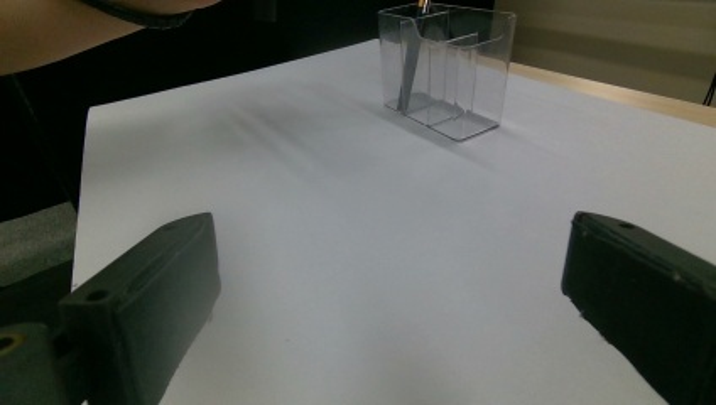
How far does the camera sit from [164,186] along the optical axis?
1.076 feet

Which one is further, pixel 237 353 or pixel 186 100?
pixel 186 100

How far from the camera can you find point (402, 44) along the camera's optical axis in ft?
1.164

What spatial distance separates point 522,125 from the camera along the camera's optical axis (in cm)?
35.5

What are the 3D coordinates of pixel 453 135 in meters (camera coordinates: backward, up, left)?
(-0.344, 0.062, -0.090)

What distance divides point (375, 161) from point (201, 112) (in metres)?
0.271

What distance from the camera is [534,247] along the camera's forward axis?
0.225 metres

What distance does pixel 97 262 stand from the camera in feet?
0.825

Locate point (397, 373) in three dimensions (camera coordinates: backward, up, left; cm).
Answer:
(-16.9, -7.9, -1.9)

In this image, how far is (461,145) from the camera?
335 mm

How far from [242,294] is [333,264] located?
0.187 ft

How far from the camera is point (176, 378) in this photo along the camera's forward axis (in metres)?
0.177

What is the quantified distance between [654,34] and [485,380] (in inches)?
59.70

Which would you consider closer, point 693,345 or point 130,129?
point 693,345

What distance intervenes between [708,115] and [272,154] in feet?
1.474

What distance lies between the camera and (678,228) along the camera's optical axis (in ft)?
0.739

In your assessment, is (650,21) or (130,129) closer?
(130,129)

